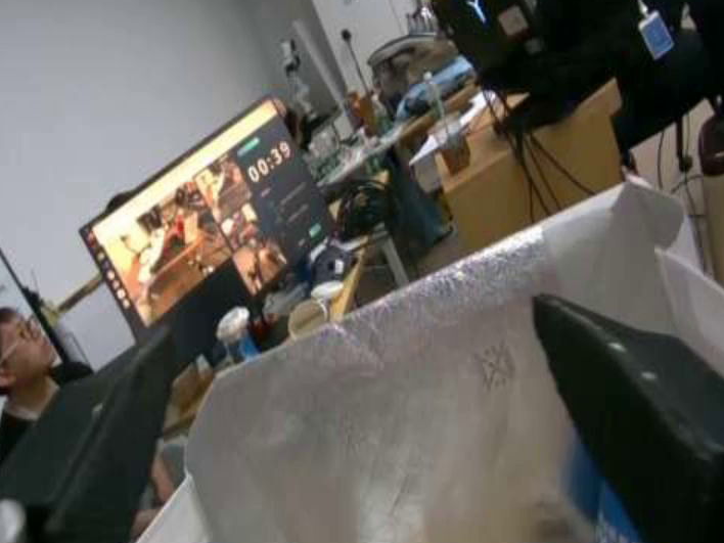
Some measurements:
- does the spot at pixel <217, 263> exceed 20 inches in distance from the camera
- Yes
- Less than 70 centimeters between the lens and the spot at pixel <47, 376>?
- No
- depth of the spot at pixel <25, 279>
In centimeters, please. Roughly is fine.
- 244 centimeters
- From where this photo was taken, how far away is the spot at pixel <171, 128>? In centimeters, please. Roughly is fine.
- 393 centimeters
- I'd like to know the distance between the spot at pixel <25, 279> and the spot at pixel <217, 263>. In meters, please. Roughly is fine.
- 1.78 meters
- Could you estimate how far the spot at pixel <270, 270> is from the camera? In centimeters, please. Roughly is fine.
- 139 centimeters
